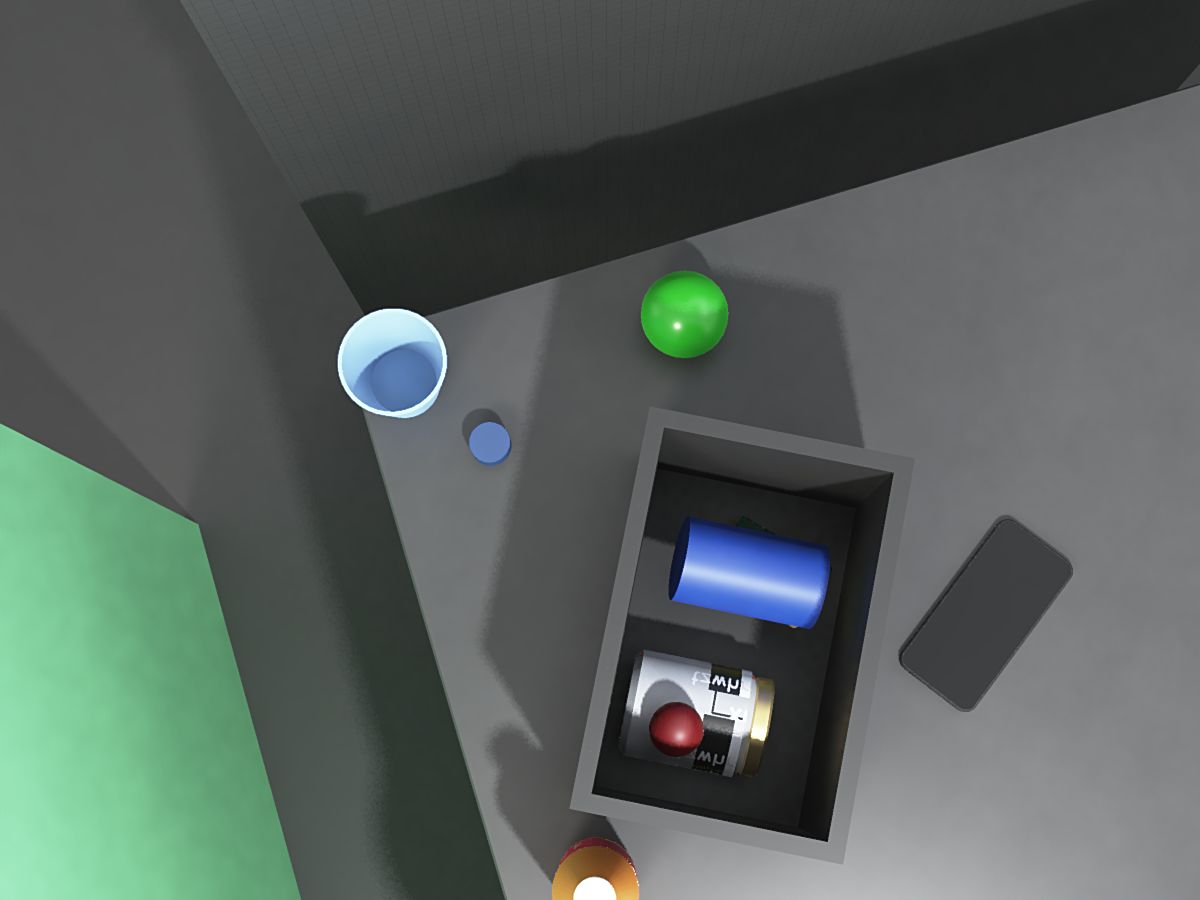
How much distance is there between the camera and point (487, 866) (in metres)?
2.287

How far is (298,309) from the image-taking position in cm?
239.4

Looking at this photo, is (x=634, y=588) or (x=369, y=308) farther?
(x=369, y=308)

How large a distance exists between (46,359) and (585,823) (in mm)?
1164

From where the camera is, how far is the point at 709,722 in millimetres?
1480

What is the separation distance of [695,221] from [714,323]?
0.695 m

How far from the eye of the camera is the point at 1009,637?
157.0cm

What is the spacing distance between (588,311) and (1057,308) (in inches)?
16.05

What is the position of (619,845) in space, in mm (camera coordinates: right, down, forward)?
(16, 325, 1535)

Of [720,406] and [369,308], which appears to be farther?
[369,308]

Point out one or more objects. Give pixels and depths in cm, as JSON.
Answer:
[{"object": "mug", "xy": [749, 572], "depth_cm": 145.2}, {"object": "ball", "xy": [684, 314], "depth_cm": 154.7}]

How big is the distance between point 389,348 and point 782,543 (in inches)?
15.24

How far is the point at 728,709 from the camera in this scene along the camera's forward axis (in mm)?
1482

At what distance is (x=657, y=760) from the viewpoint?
4.948ft

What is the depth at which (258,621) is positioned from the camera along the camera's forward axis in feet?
7.658

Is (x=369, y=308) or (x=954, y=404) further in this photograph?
(x=369, y=308)

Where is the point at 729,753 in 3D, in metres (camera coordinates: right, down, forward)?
(0.103, 0.242, 1.484)

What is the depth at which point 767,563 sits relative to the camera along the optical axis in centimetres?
145.6
